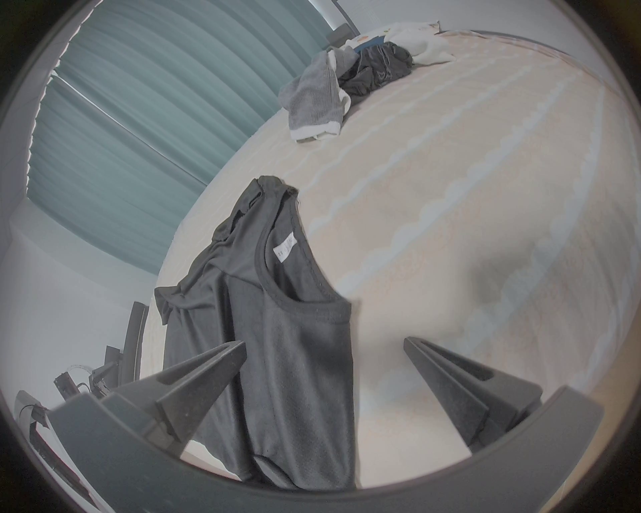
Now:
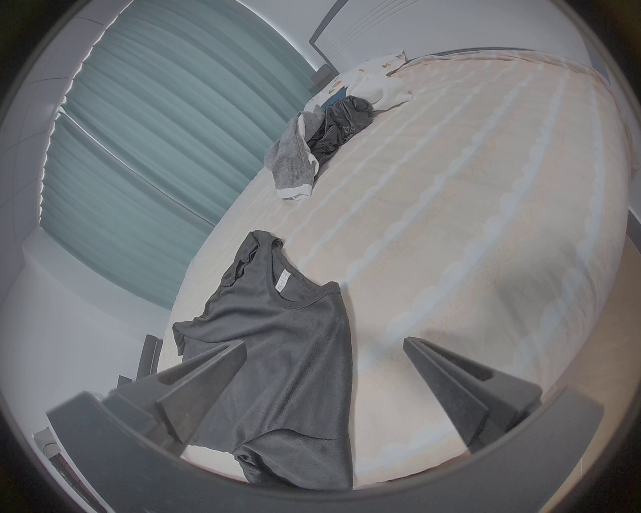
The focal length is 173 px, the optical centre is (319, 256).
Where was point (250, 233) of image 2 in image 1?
[254, 181]
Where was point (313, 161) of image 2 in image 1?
[345, 98]
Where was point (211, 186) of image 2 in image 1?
[208, 144]
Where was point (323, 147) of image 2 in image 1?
[354, 88]
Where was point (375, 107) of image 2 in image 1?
[415, 60]
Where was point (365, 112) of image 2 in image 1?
[404, 62]
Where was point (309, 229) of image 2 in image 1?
[344, 165]
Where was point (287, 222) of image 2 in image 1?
[306, 163]
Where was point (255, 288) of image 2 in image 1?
[260, 240]
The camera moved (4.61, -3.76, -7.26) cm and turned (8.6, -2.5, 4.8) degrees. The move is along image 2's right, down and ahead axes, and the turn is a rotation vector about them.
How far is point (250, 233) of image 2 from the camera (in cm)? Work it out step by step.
Same point in image 1: (254, 181)
Lens distortion: too large to triangulate
Depth: about 43.1 cm
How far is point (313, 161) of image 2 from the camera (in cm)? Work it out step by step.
Same point in image 1: (345, 98)
Lens distortion: too large to triangulate
Depth: about 34.6 cm
